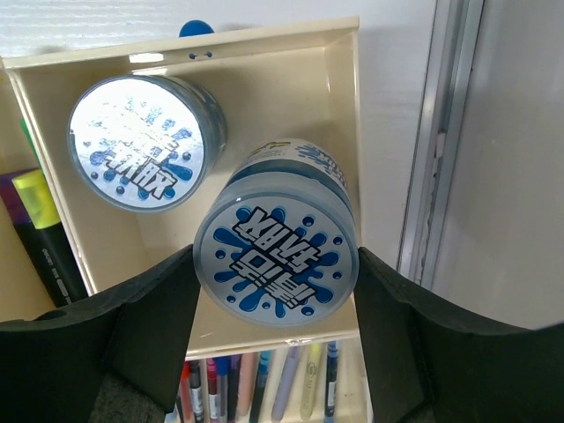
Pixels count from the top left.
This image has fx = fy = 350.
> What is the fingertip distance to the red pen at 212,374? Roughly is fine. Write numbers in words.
One hundred ninety millimetres.
